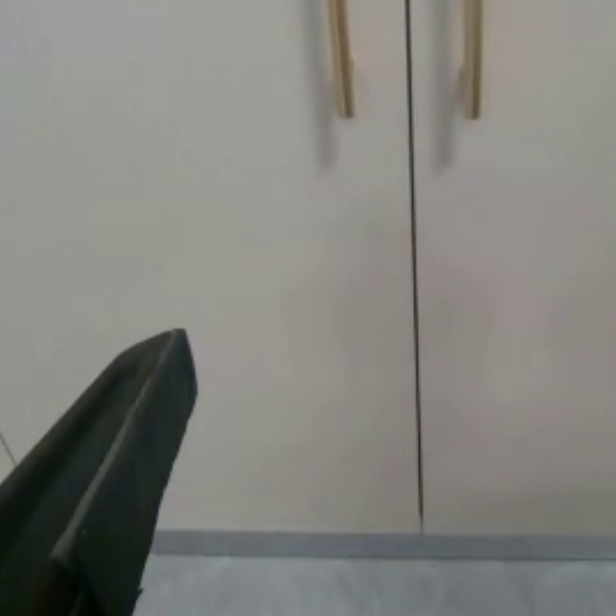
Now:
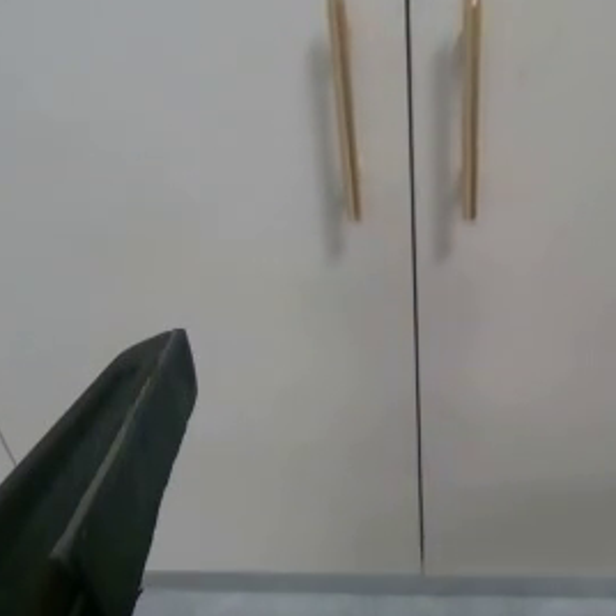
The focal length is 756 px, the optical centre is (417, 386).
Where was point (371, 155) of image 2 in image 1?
[365, 48]
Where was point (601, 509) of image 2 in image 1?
[611, 460]
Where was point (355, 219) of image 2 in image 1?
[347, 116]
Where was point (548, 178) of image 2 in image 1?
[558, 75]
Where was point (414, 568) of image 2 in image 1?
[414, 526]
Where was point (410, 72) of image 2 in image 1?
out of view
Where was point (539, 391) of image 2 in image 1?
[546, 326]
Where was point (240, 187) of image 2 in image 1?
[222, 86]
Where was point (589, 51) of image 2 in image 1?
out of view
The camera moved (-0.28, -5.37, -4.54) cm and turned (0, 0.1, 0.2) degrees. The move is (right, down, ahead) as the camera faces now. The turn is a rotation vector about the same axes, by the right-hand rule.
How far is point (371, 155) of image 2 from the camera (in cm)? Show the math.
Same point in image 1: (365, 48)
Lens distortion: small
Without the rotation = (365, 48) rotated by (0, -0.1, -0.2) degrees = (362, 48)
Shift in y = 48 - 155 = -107 px
Pixels from centre = 48 - 386 = -338 px
Depth = (focal length * move down - pixels from centre * move ahead) / shift = (756 * (-5.37) - (-338) * (-4.54)) / (-107) = (-4059.72 - 1534.52) / (-107) = -5594.24 / (-107) = 52.3 cm
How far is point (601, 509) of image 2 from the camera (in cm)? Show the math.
Same point in image 1: (611, 460)
Lens distortion: small
Without the rotation = (611, 460) rotated by (0, -0.1, -0.2) degrees = (610, 459)
Shift in y = 459 - 509 = -50 px
Pixels from centre = 459 - 386 = 73 px
Depth = (focal length * move down - pixels from centre * move ahead) / shift = (756 * (-5.37) - 73 * (-4.54)) / (-50) = (-4059.72 - (-331.42)) / (-50) = -3728.3 / (-50) = 74.6 cm
